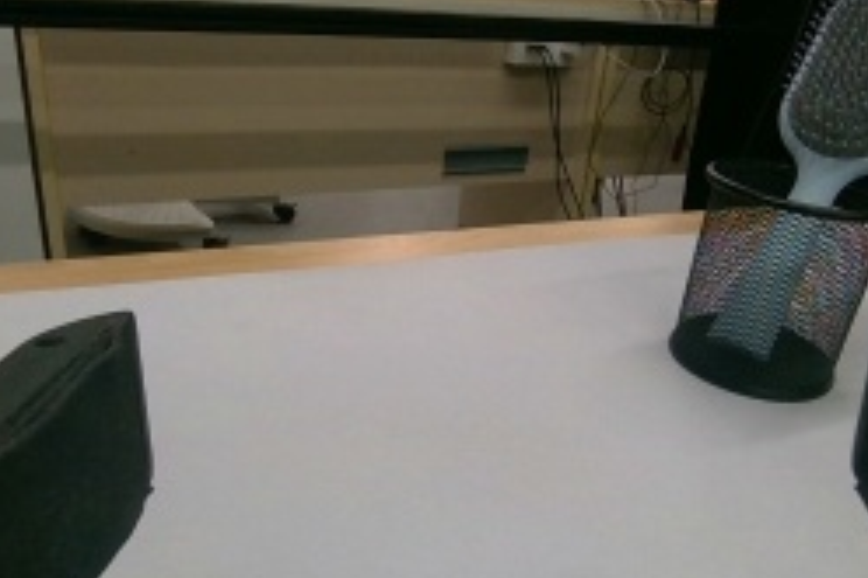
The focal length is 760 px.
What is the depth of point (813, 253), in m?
0.339
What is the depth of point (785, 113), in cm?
39.8
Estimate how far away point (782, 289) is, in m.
0.350
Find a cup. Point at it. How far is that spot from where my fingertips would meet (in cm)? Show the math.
Where the fingertips would meet: pixel (482, 344), depth ≈ 11.4 cm
Cup: pixel (785, 253), depth ≈ 34.3 cm
Forward = object depth − fingertip depth = 34.3 − 11.4 = 22.9 cm
Right of the fingertips ≈ 15.7 cm
Down from the fingertips ≈ -2.6 cm
Distance = √(forward² + right² + down²) = √(22.9² + 15.7² + (-2.6)²) = 27.9 cm
